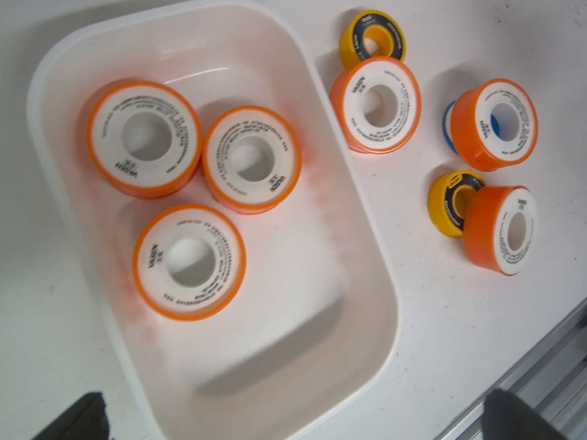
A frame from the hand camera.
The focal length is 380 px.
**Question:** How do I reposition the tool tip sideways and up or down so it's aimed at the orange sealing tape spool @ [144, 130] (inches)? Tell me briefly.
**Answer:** You'd go 4.3 inches to the left and 0.5 inches up.

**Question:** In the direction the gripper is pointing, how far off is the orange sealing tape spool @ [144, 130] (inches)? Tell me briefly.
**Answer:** 7.1 inches in the pointing direction.

